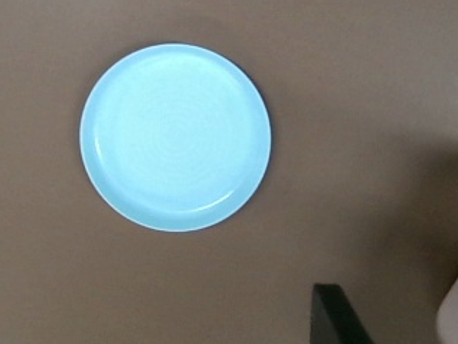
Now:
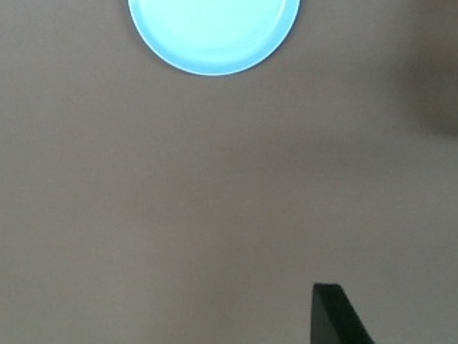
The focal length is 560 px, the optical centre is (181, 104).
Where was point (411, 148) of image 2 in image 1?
out of view
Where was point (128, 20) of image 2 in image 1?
[77, 136]
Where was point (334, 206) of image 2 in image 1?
out of view
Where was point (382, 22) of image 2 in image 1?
[340, 229]
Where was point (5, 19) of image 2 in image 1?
out of view
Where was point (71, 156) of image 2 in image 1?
out of view
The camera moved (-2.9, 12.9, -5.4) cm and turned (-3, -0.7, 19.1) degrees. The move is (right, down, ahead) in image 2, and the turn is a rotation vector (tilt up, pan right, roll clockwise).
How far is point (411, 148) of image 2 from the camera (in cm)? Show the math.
Same point in image 1: out of view, so can't triangulate
Depth ≈ 64.6 cm
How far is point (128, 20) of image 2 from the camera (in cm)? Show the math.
Same point in image 1: (77, 136)
Lens distortion: small
With the camera's turn undone = (77, 136) rotated by (3, 0.7, -19.1) degrees = (96, 138)
Parallax in y = 138 − 20 = 118 px
Pixels from centre = 138 − 104 = 34 px
Depth = (focal length × move down − pixels from centre × move ahead) ÷ parallax = (560 × 12.9 − 34 × (-5.4)) ÷ 118 = (7224 − (-183.6)) ÷ 118 = 7407.6 ÷ 118 = 62.8 cm
